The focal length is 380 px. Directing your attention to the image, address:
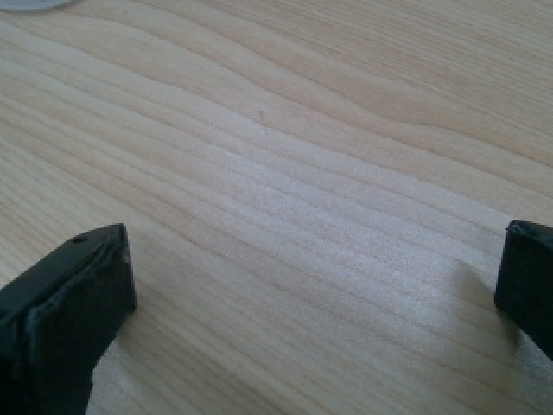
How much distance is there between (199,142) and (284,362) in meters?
0.071

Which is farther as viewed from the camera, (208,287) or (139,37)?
(139,37)

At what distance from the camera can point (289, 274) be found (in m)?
0.103

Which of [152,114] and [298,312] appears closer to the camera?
[298,312]

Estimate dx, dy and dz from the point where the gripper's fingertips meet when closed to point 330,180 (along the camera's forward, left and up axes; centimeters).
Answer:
(0.3, -0.6, 1.5)

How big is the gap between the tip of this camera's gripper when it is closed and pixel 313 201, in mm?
8

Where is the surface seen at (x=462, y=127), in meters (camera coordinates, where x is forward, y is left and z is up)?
(0.124, -0.062, 0.027)

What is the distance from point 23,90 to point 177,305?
3.84 inches

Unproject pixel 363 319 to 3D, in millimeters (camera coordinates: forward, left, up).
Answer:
(98, -23, -29)

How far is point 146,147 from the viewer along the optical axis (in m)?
0.121

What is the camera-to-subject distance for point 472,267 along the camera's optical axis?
10.3cm

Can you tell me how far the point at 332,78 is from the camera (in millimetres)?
133

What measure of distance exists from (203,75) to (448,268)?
103 mm

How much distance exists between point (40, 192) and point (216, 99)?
6.3 cm

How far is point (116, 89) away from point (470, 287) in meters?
0.130

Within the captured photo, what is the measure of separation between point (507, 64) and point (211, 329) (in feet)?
0.450

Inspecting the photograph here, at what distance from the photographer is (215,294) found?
0.101 m

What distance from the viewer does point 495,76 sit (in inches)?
5.24

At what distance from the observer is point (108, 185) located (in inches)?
4.55

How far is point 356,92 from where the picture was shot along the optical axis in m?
0.131

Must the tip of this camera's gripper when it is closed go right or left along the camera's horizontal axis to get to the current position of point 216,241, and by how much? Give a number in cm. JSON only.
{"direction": "left", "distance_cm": 2.8}

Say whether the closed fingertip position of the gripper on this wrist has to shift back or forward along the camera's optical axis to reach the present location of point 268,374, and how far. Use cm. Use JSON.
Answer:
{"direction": "back", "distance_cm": 1.9}

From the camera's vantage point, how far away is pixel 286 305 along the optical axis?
0.327 feet

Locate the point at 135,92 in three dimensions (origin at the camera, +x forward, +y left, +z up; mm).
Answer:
(132, 49, 40)

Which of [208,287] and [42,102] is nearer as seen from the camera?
[208,287]
